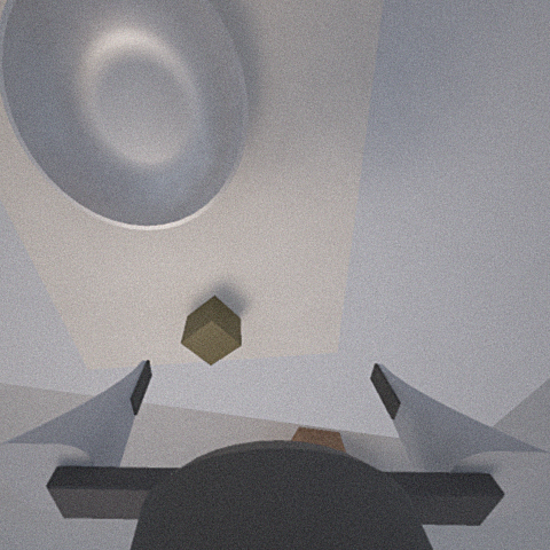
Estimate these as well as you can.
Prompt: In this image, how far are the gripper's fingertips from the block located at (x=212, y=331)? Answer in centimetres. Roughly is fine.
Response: 11 centimetres

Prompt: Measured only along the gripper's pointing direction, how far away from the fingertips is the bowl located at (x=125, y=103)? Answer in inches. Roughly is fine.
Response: 5 inches

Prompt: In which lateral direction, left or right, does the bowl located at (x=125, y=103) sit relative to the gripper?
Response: left

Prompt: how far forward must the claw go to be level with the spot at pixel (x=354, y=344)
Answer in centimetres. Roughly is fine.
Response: 14 centimetres

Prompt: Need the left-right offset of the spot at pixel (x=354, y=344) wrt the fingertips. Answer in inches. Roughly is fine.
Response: right by 4 inches

